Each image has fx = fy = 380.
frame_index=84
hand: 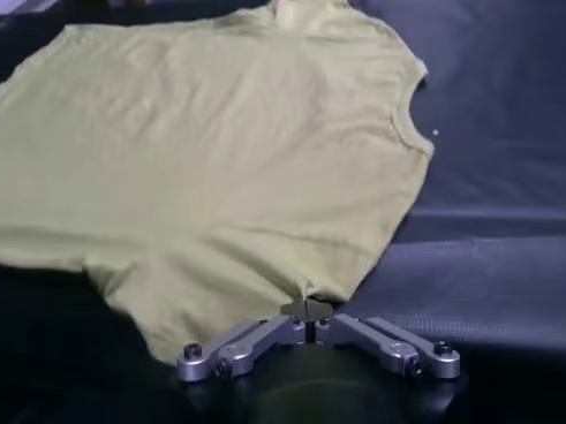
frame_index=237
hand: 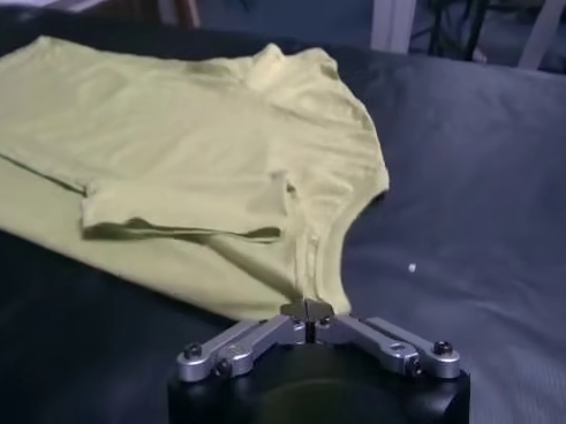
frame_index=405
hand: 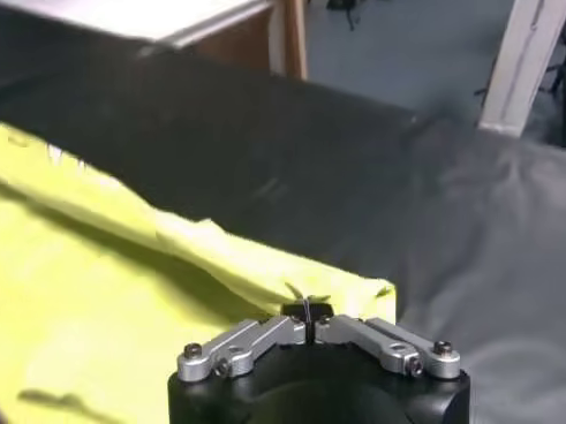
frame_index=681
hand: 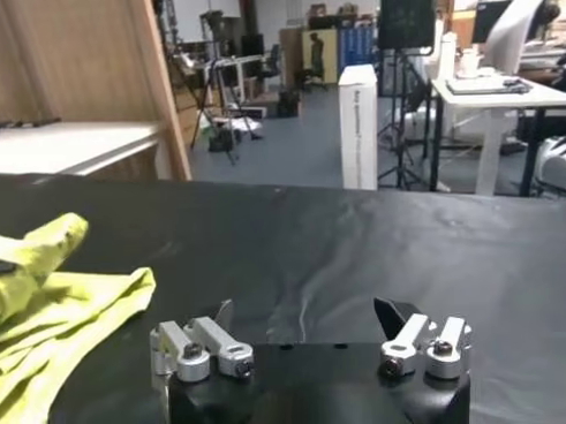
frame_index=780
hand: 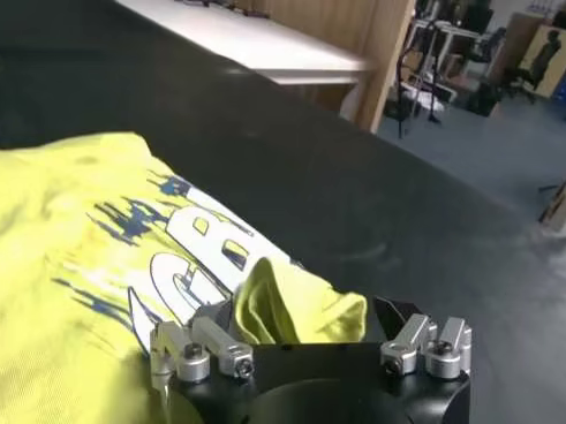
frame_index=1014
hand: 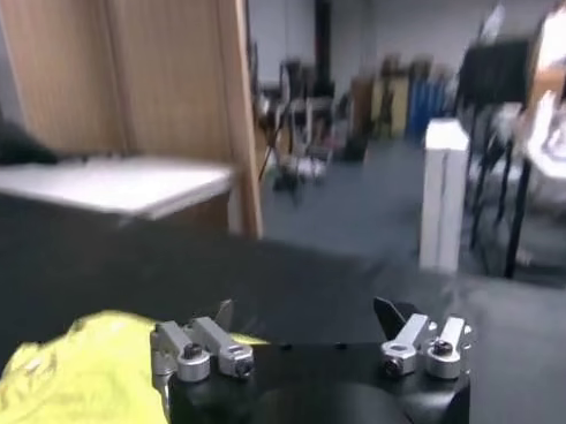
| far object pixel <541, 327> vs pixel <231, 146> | Pixel <231, 146> |
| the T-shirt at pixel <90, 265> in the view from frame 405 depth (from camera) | 0.356 m |
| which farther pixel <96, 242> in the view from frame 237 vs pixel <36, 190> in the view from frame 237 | Pixel <36, 190> in the view from frame 237 |
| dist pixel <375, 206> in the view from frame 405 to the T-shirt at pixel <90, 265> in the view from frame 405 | 0.284 m |
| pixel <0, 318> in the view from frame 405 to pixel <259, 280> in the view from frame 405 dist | 0.234 m |
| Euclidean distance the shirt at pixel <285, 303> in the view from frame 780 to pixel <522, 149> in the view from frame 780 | 4.166 m |
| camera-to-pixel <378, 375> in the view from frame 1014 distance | 0.142 m |
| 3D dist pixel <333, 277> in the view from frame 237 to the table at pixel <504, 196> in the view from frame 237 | 0.180 m |
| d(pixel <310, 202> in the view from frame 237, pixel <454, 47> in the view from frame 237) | 2.314 m |
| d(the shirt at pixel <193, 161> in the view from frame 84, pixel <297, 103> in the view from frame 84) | 0.134 m |
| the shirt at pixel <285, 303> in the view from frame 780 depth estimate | 0.227 m |
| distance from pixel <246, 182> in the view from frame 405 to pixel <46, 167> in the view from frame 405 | 0.205 m |
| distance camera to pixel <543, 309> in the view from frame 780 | 0.296 m |
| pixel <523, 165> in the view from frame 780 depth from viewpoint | 3.241 m |
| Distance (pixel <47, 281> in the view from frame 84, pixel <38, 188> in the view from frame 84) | 0.124 m |
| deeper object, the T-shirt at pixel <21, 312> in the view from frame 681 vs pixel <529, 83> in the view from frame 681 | Pixel <529, 83> in the view from frame 681 |
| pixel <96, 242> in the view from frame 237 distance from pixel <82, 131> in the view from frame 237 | 0.181 m |
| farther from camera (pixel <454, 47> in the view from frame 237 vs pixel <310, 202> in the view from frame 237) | Pixel <454, 47> in the view from frame 237 |
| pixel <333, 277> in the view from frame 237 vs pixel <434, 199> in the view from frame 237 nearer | Pixel <333, 277> in the view from frame 237 |
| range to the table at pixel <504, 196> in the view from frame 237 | 0.332 m |
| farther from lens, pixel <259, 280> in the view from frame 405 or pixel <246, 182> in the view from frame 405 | Pixel <246, 182> in the view from frame 405 |
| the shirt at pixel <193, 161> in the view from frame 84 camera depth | 0.389 m |
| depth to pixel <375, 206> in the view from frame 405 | 0.393 m |
